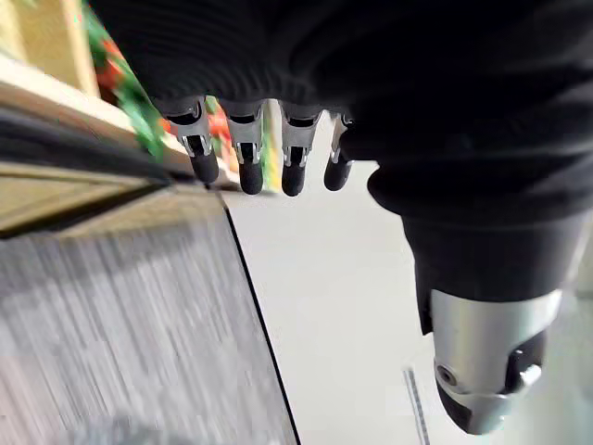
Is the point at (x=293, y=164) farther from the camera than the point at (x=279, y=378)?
No.
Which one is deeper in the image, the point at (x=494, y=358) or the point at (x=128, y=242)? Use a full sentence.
For the point at (x=128, y=242) versus the point at (x=494, y=358), the deeper object is the point at (x=128, y=242).
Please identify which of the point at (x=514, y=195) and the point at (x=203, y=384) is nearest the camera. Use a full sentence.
Between the point at (x=203, y=384) and the point at (x=514, y=195), the nearer to the camera turns out to be the point at (x=514, y=195).
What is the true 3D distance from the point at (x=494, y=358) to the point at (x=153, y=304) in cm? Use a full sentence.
The real-world distance between the point at (x=494, y=358) and the point at (x=153, y=304) is approximately 122.1 centimetres.
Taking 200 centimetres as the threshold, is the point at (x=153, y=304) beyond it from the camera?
No.
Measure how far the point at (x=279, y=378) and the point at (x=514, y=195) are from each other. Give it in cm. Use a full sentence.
A string stretched from the point at (x=279, y=378) to the point at (x=514, y=195) would measure 243.6 centimetres.
